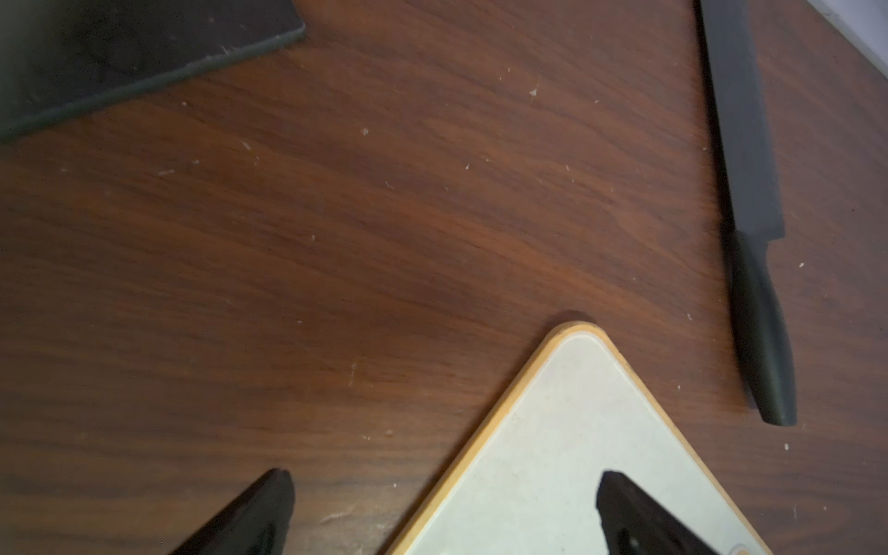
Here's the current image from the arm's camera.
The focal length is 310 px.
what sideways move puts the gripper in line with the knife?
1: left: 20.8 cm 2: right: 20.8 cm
2
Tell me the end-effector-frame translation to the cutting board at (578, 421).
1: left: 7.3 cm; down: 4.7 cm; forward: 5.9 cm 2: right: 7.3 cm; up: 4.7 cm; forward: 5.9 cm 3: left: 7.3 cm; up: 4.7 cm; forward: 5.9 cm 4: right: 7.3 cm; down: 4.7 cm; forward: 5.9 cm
4
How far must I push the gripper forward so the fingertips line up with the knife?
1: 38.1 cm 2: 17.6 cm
2
